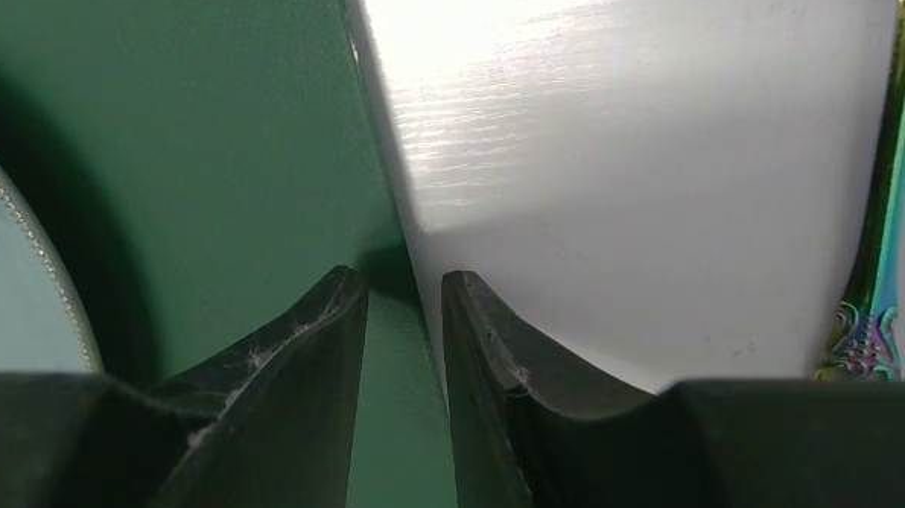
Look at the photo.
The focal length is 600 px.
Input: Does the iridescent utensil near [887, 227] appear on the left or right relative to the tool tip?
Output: Easy: right.
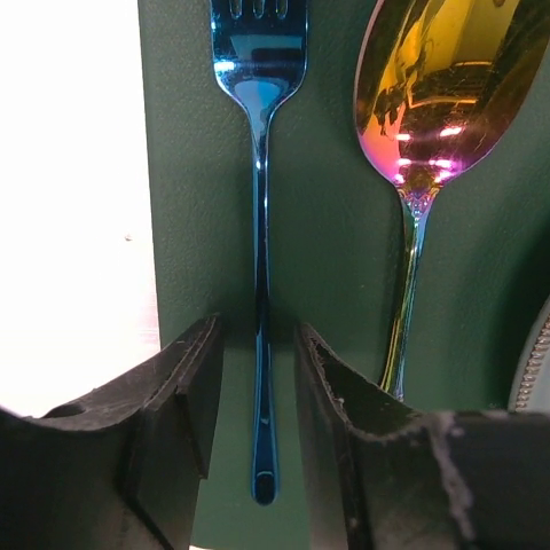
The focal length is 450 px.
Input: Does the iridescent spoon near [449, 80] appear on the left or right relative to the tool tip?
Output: Easy: right.
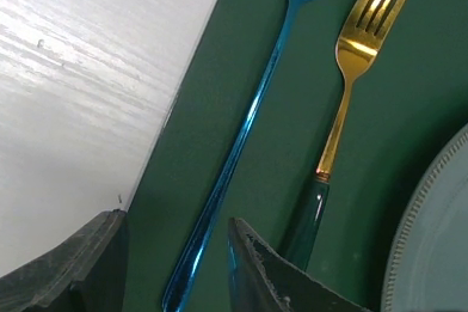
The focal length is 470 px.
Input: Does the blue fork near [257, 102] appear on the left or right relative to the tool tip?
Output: Easy: right.
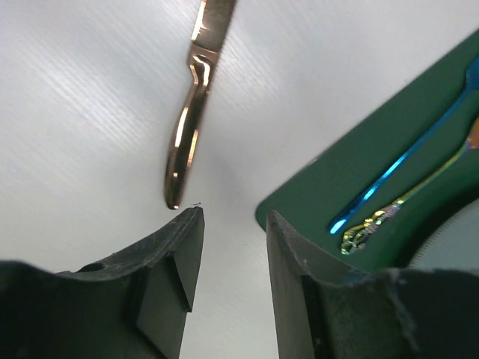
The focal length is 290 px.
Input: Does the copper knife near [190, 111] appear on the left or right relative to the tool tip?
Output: Easy: left.
